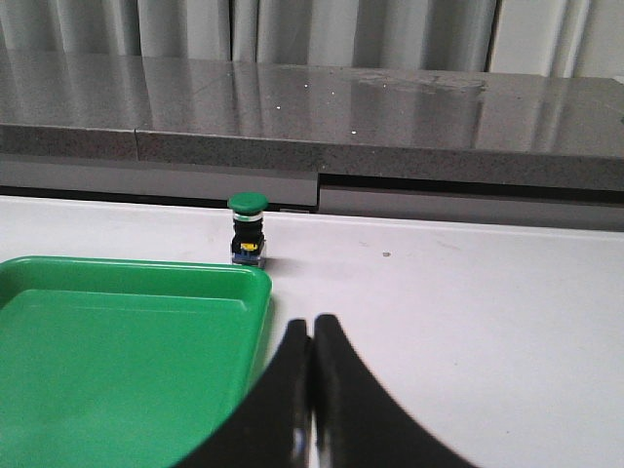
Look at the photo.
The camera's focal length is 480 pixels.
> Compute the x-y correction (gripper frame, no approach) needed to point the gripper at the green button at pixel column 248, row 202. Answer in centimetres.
6.1 to the left, then 7.2 down
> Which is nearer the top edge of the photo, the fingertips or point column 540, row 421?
the fingertips
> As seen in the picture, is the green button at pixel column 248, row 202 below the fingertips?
no
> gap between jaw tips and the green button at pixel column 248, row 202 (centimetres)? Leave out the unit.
35.5
